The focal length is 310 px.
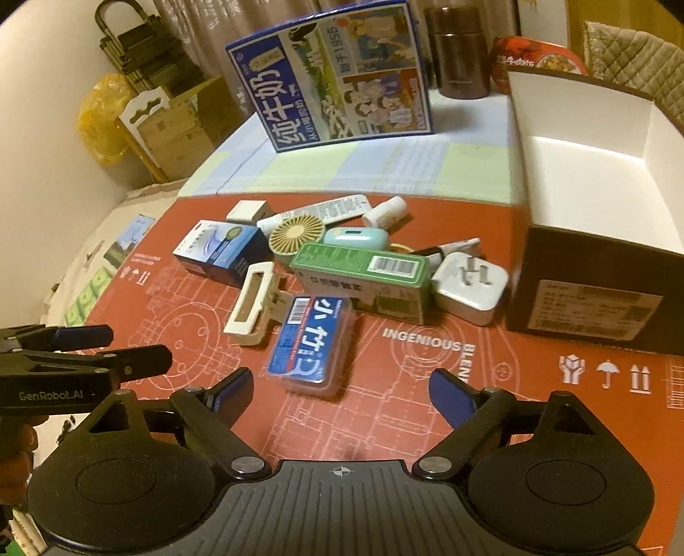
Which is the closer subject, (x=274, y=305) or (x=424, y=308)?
(x=424, y=308)

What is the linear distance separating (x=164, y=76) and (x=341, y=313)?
202.1cm

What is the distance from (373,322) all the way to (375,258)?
0.061 metres

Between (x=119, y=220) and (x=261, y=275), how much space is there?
56.86 inches

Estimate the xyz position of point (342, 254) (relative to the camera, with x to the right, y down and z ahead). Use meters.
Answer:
(0.002, -0.034, 0.263)

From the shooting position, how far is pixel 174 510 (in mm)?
40

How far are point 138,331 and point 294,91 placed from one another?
415mm

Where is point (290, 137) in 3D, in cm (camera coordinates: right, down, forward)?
(-8.4, -27.0, 49.7)

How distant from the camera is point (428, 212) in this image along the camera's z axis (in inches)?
13.65

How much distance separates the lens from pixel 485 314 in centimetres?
23.3

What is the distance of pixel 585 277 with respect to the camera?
0.513 ft

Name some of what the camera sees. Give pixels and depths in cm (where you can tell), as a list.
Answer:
- red printed mat (428,411)
- flat blue-and-white rectangular plastic case (312,344): 24.7 cm

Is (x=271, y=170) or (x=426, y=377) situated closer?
(x=426, y=377)

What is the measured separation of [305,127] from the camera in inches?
18.63

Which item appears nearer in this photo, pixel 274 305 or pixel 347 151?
pixel 274 305

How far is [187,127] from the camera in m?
1.078

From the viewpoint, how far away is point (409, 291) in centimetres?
23.3

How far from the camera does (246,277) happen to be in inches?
12.65
